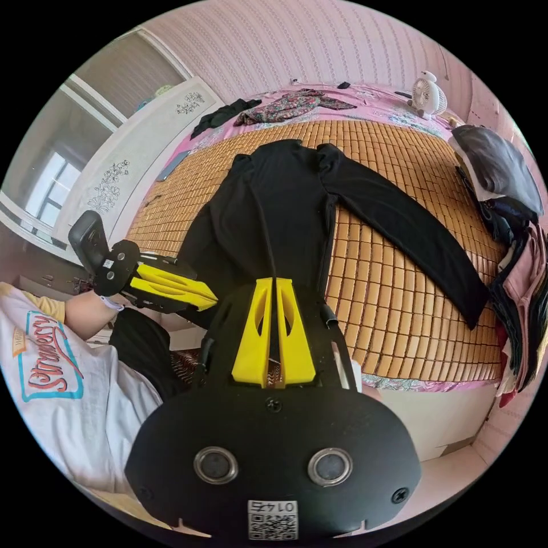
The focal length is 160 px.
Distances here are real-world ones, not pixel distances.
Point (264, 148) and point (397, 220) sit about 51 cm from each other.
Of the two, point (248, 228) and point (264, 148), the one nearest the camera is point (248, 228).
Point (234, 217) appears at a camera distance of 40 cm.
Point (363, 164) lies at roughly 34 cm from the camera.
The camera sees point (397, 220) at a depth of 26 cm.
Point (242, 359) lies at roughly 6 cm from the camera.
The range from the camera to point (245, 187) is 42 cm.
